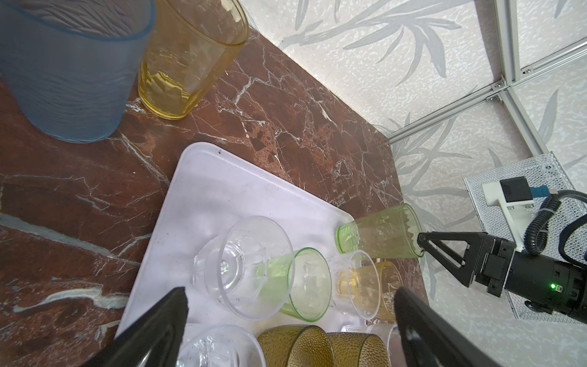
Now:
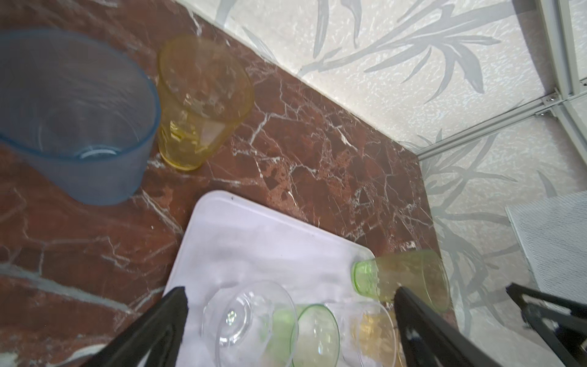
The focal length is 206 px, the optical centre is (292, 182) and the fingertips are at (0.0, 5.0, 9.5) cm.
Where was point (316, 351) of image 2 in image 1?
[308, 297]
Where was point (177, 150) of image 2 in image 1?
[160, 94]
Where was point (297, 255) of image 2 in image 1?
[285, 215]
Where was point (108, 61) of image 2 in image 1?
out of view
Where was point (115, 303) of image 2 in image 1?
[95, 247]
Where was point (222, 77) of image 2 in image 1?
[216, 7]
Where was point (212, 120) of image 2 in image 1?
[212, 39]
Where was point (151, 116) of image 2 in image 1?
[146, 14]
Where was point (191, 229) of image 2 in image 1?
[177, 179]
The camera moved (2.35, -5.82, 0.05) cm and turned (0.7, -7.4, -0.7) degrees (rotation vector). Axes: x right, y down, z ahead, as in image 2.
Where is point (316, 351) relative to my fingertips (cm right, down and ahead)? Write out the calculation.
Match in image 1: (308, 297)
Lens distortion: small
With the camera's turn undone = (308, 297) rotated by (-0.7, 7.4, 0.7) degrees = (334, 303)
Parallax in y = 303 - 351 = -48 px
Pixels from centre = 303 - 182 = 121 px
Depth = (focal length · move down - pixels from centre · move ahead) / parallax = (206 · (-5.82) - 121 · 0.05) / (-48) = (-1198.92 - 6.05) / (-48) = -1204.97 / (-48) = 25.1 cm
Right of the camera ≈ 3.0 cm
Down from the camera ≈ 19.4 cm
From the fingertips = (right, down, depth) - fingertips = (3.0, 19.4, 25.1) - (0.0, 5.0, 9.5) = (3.0, 14.4, 15.6) cm
If I closed now, would that point be between the fingertips? no
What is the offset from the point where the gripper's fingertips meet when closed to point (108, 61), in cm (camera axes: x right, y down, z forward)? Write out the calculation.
Match in image 1: out of view, so can't triangulate
Estimated depth ≈ 14.6 cm
Right of the camera ≈ -13.1 cm
Down from the camera ≈ -8.0 cm
From the fingertips = (right, down, depth) - fingertips = (-13.1, -8.0, 14.6) - (0.0, 5.0, 9.5) = (-13.1, -13.0, 5.1) cm
If I closed now, would that point be between the fingertips? no
